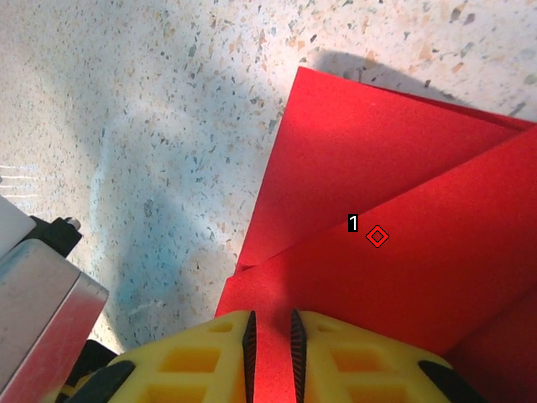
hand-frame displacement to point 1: Right by 2 cm, up by 3 cm, back by 0 cm
